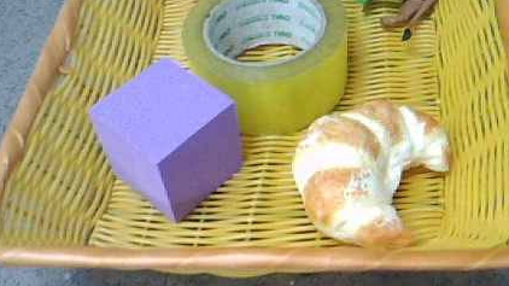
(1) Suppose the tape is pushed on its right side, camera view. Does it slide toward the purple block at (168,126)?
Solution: Yes.
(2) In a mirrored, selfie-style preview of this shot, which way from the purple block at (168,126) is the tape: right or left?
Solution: Left.
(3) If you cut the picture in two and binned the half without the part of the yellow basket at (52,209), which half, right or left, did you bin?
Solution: Right.
